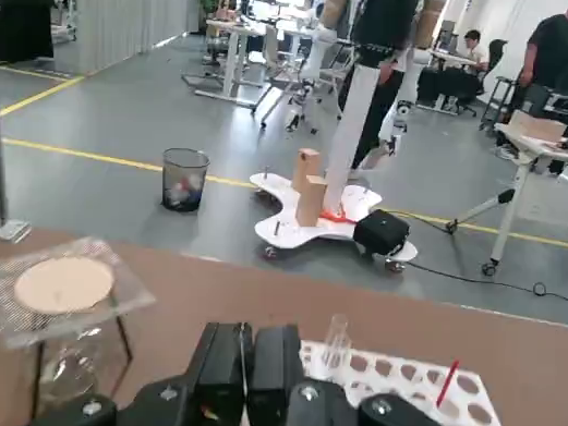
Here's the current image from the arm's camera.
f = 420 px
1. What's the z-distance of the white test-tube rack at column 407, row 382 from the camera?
About 0.41 m.
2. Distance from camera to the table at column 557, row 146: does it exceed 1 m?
yes
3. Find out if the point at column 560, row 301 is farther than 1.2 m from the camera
yes
